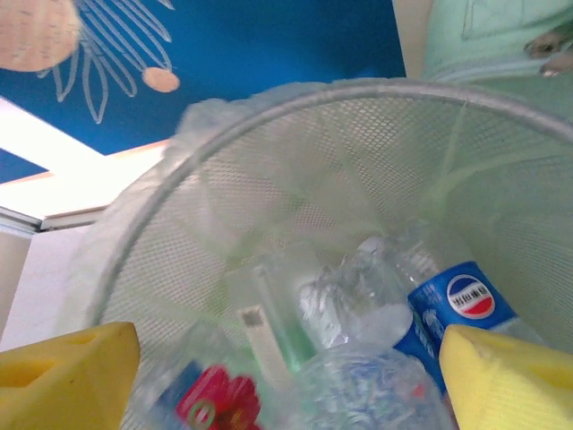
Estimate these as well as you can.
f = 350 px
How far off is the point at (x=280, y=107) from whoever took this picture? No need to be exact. 18 centimeters
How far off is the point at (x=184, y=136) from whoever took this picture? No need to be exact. 19 centimeters
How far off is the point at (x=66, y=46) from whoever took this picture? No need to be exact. 32 centimeters
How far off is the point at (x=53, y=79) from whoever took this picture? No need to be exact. 36 centimeters
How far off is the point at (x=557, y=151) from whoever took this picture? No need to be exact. 13 centimeters
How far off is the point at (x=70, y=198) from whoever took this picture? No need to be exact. 65 centimeters
